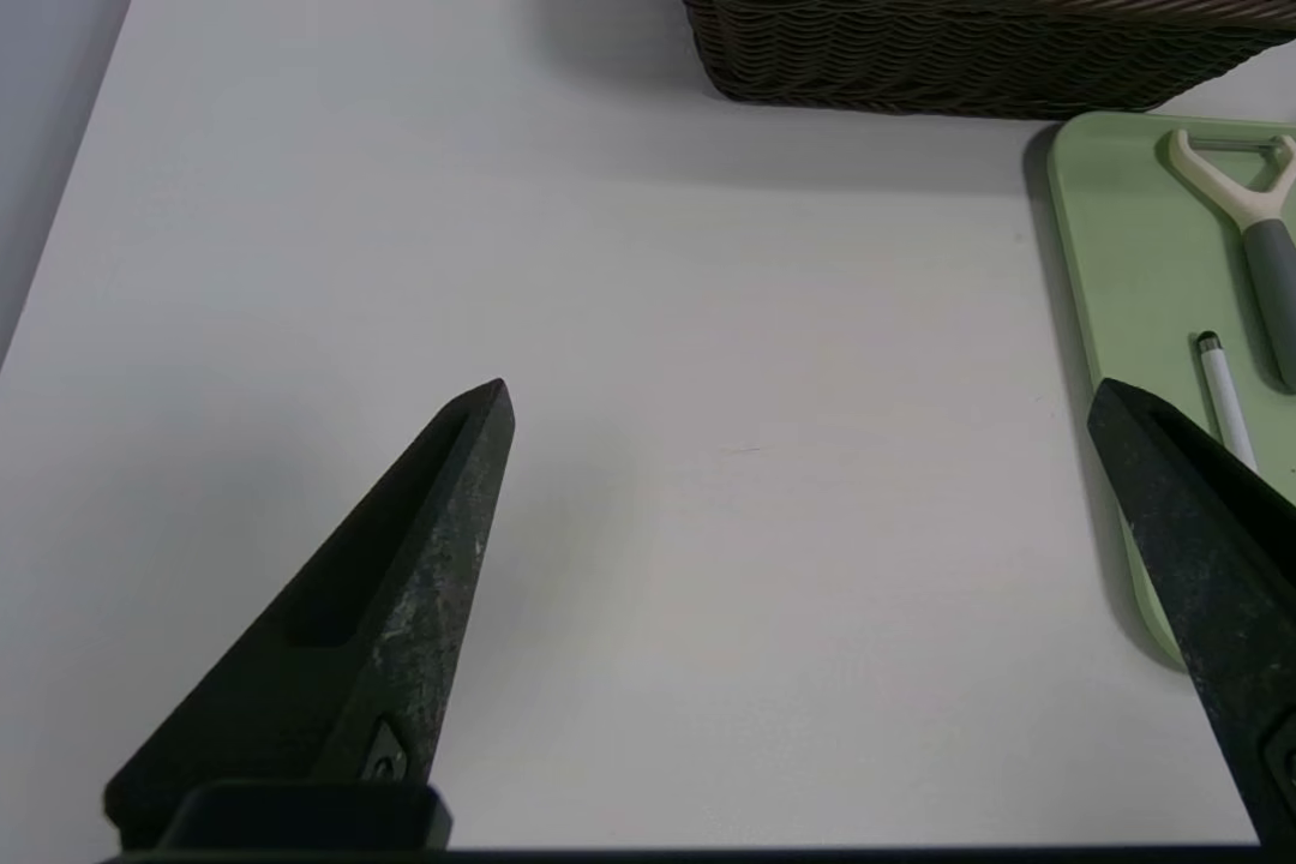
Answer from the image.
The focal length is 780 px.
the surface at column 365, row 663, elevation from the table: 21 cm.
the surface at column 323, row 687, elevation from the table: 21 cm.
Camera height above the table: 29 cm.
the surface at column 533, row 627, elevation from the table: 0 cm.
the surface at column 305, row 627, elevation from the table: 21 cm.
